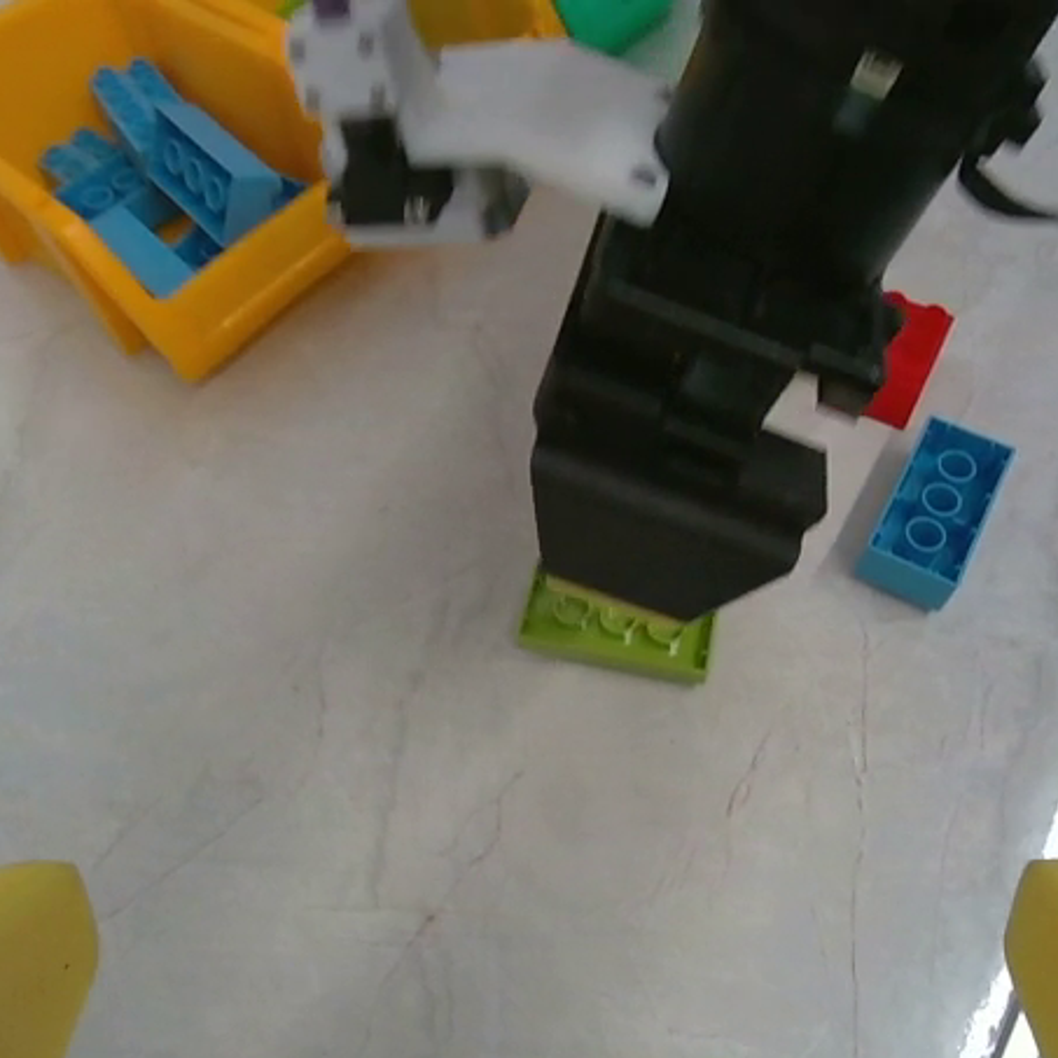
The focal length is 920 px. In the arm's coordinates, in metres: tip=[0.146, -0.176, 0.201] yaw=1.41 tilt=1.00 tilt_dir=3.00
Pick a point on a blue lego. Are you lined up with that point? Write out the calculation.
Blue lego: at (921, 547)
Where the gripper would land, going straight down: (572, 1037)
Gap right in the picture: about 0.120 m
Gap up in the picture: about 0.141 m
Picture right, in the arm's axes = (cos(yaw), sin(yaw)) = (cos(1.41), sin(1.41)) = (0.160, 0.987)
Picture up, in the arm's axes = (-sin(yaw), cos(yaw)) = (-0.987, 0.160)
Move = gap right * picture right + gap up * picture up = 0.120 * (0.160, 0.987) + 0.141 * (-0.987, 0.160) = (-0.120, 0.141) m
New position = tip + move = (0.146, -0.176) + (-0.120, 0.141) = (0.026, -0.035) m
Length of the move = sqrt((-0.120)^2 + 0.141^2) = 0.185 m
Lined up (within 0.02 m)? 0.185 >= 0.02, so no
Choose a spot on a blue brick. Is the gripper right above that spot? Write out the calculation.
Blue brick: at (206, 169)
Where the gripper would land, going straight down: (572, 1037)
Gap right in the picture: about -0.138 m
Gap up in the picture: about 0.310 m
Picture right, in the arm's axes = (cos(yaw), sin(yaw)) = (cos(1.41), sin(1.41)) = (0.160, 0.987)
Picture up, in the arm's axes = (-sin(yaw), cos(yaw)) = (-0.987, 0.160)
Move = gap right * picture right + gap up * picture up = -0.138 * (0.160, 0.987) + 0.310 * (-0.987, 0.160) = (-0.328, -0.087) m
New position = tip + move = (0.146, -0.176) + (-0.328, -0.087) = (-0.182, -0.263) m
Length of the move = sqrt((-0.328)^2 + (-0.087)^2) = 0.339 m
Lined up (within 0.02 m)? 0.339 >= 0.02, so no
